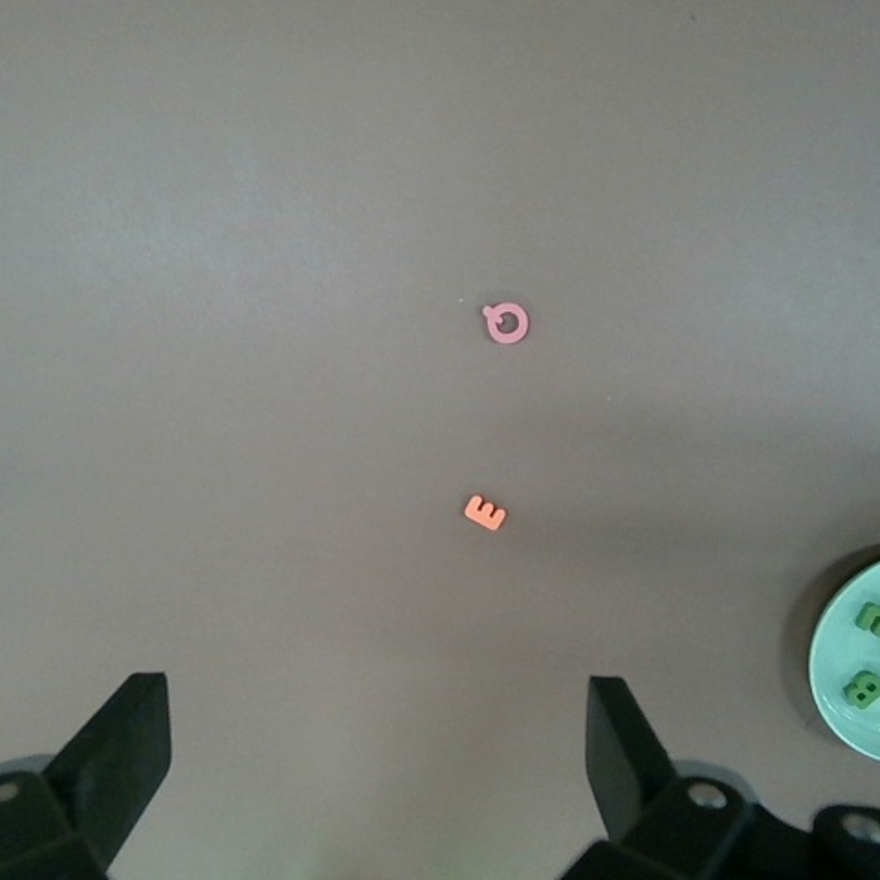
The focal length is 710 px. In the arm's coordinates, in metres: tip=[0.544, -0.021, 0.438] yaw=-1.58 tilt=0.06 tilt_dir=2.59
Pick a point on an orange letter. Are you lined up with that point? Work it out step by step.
Orange letter: at (484, 512)
Where the gripper would land: (426, 449)
Error right in the picture ~ 0.049 m
Error up in the picture ~ -0.054 m
Picture right, in the arm's axes = (cos(yaw), sin(yaw)) = (cos(-1.58), sin(-1.58)) = (-0.009, -1.000)
Picture up, in the arm's axes = (-sin(yaw), cos(yaw)) = (1.000, -0.009)
Move = error right * picture right + error up * picture up = 0.049 * (-0.009, -1.000) + (-0.054) * (1.000, -0.009) = (-0.054, -0.049) m
New position = tip + move = (0.544, -0.021) + (-0.054, -0.049) = (0.490, -0.070) m
Length of the move = sqrt((-0.054)**2 + (-0.049)**2) = 0.073 m
Lined up (within 0.02 m)? 0.073 >= 0.02, so no
